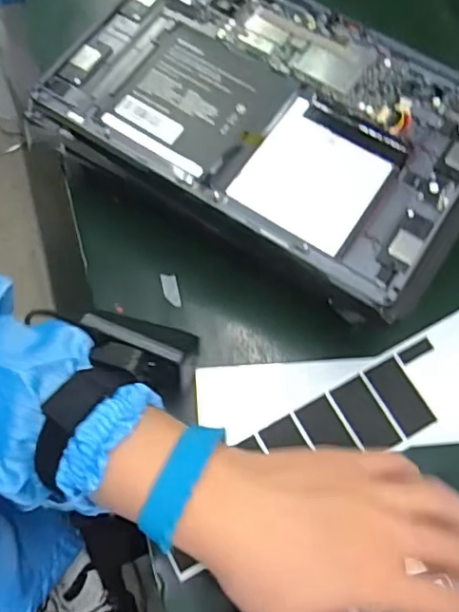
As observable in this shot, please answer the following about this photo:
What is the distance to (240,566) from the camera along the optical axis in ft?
0.88

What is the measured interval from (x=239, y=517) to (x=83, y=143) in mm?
252

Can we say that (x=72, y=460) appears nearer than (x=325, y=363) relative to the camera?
Yes

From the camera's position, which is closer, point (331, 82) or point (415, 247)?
point (415, 247)

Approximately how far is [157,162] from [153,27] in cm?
10.7

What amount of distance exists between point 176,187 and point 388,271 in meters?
0.13

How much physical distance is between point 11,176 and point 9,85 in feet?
0.67

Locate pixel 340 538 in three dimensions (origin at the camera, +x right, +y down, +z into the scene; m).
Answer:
(0.052, 0.108, 0.268)

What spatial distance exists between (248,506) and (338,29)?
0.31m

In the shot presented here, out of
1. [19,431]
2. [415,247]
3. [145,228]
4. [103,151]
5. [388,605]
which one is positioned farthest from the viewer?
[145,228]

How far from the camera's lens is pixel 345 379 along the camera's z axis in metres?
0.38

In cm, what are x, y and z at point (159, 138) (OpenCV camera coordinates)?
(-4.3, -10.3, 35.0)

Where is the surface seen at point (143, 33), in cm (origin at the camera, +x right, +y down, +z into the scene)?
(-5.8, -18.1, 38.2)

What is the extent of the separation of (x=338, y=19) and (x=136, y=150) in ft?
0.54

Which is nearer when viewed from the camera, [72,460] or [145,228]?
[72,460]

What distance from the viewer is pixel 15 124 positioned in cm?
125.5

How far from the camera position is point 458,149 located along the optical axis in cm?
35.2

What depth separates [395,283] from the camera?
0.32 metres

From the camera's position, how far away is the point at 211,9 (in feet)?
1.27

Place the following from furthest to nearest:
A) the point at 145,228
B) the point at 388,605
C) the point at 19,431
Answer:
the point at 145,228 > the point at 19,431 > the point at 388,605

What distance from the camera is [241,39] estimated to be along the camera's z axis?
38.0 cm

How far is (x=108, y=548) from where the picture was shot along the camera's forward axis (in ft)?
1.54

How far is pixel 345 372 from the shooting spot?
15.01 inches
